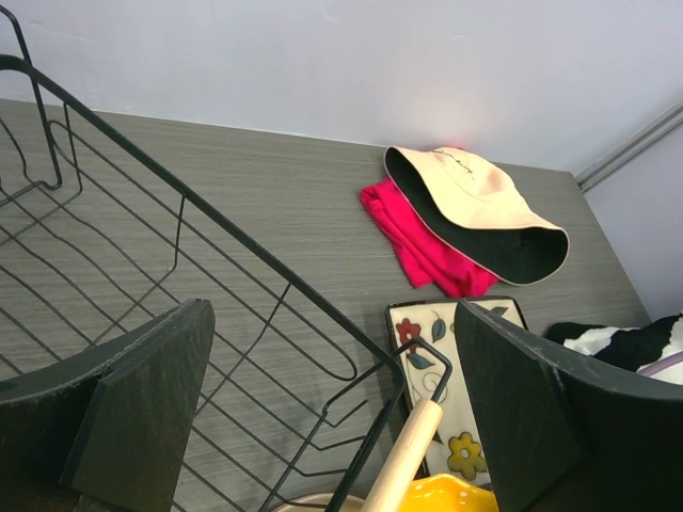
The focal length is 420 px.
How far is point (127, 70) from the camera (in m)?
0.488
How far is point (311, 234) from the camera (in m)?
0.560
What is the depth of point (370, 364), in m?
0.502
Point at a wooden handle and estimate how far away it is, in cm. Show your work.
Position in the image: (387, 493)
Edge pixels: (391, 453), (418, 466)
Apparent span = √((418 - 391)² + (466 - 453)²) = 30 px
Actual span ≈ 1.7 cm
Depth = focal length × actual span / apparent span = 420 × 1.7 / 30 = 23.8 cm
